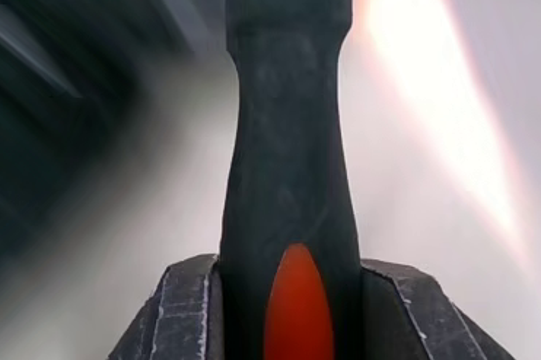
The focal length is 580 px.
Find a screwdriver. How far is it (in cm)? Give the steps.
Pixel: (287, 260)
Edges: (228, 189), (347, 185)
Span in the image = sqrt((347 - 228)^2 + (189 - 185)^2) = 119 px
Physical span ≈ 1.9 cm
Distance from the camera = focal length * physical span / span in the image = 580 * 1.9 / 119 = 9.3 cm
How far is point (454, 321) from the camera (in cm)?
7.2
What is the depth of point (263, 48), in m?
0.090
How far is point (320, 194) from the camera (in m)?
0.087
